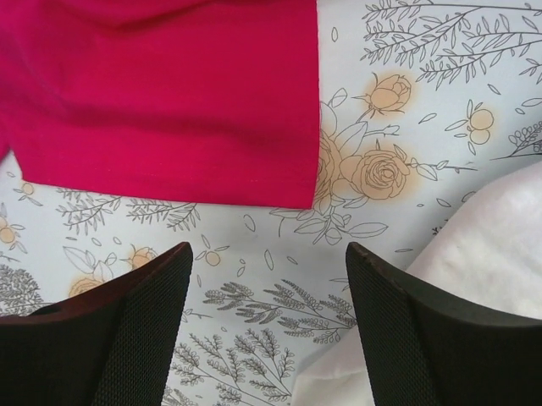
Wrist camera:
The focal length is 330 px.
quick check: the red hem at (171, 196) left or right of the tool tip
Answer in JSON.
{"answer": "left"}
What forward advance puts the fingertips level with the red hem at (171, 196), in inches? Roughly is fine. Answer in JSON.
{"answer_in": 2}
